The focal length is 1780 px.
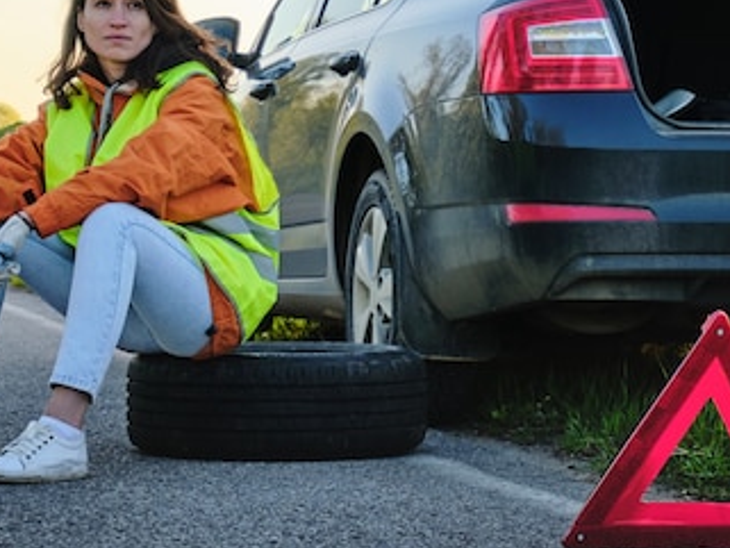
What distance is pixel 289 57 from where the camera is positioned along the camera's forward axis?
21.9 feet

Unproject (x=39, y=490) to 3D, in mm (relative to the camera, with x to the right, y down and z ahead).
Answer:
(-798, 529, 4378)

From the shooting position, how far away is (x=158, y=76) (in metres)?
4.84

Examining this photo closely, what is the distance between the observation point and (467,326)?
4.97m

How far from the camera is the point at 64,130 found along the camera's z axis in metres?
4.98

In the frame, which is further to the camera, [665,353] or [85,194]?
[665,353]

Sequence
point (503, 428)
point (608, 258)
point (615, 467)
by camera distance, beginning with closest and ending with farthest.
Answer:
point (615, 467) < point (608, 258) < point (503, 428)

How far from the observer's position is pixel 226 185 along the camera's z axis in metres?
4.89

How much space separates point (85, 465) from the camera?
14.8 ft

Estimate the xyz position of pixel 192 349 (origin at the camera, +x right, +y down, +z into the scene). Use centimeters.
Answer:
(-47, 20, 482)

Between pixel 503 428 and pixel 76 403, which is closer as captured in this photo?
pixel 76 403

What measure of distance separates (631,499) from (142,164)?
5.61ft

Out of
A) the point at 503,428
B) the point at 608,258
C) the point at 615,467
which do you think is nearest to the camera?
the point at 615,467

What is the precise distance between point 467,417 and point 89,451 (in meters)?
1.24

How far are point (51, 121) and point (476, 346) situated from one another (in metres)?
1.36

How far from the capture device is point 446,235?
4.82 m

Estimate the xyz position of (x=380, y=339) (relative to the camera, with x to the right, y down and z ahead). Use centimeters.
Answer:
(5, 20, 553)

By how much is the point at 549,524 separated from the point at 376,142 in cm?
173

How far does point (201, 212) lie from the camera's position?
15.8ft

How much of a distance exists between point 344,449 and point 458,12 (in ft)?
4.00

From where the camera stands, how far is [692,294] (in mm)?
4380

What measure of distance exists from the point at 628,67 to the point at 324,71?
184cm
